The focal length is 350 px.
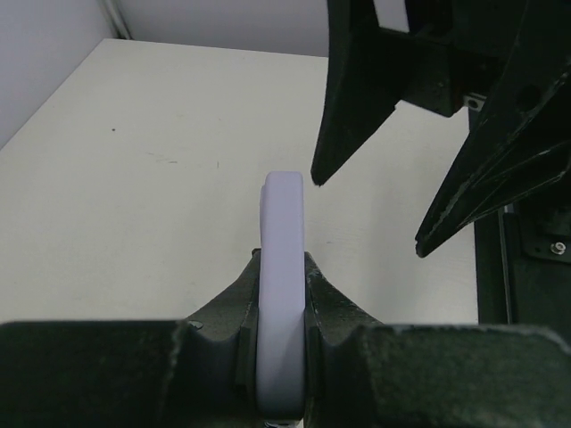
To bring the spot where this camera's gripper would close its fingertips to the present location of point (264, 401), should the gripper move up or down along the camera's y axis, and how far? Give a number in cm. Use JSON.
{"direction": "down", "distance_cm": 2.4}

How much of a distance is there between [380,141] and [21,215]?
1.679ft

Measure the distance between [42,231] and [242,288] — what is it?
47.1 centimetres

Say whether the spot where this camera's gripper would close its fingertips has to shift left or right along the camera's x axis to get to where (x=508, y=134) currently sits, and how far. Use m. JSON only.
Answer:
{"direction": "right", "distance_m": 0.086}

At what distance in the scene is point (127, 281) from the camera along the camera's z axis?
0.411 m

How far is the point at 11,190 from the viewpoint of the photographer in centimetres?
49.7

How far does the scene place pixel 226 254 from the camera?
42.4cm

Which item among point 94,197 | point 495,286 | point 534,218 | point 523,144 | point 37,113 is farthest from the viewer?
point 37,113

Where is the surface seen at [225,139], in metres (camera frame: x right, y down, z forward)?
(-0.095, -0.122, 0.531)

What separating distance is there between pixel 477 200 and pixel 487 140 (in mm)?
34

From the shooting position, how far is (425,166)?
0.480 metres

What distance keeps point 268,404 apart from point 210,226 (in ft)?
1.251

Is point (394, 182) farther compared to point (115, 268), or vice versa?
point (394, 182)

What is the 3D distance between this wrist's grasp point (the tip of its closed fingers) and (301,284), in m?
0.059

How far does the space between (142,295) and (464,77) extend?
376mm

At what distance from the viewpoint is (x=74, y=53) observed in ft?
2.135

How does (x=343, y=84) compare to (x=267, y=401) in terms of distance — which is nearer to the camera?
(x=267, y=401)

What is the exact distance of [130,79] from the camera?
0.627 metres

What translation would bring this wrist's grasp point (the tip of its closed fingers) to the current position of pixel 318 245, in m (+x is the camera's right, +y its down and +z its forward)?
(0.039, 0.014, 0.273)

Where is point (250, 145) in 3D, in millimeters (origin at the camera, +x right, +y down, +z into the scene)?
(-56, -110, 521)

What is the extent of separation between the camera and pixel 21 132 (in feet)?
1.849

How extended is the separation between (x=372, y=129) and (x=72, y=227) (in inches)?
16.33

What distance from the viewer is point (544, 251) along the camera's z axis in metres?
0.393

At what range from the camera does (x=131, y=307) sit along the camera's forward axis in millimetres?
394

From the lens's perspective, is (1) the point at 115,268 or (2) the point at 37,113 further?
(2) the point at 37,113

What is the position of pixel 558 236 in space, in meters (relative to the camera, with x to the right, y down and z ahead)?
(0.314, 0.020, 0.401)

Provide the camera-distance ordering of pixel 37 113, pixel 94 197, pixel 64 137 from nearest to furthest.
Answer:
pixel 94 197, pixel 64 137, pixel 37 113
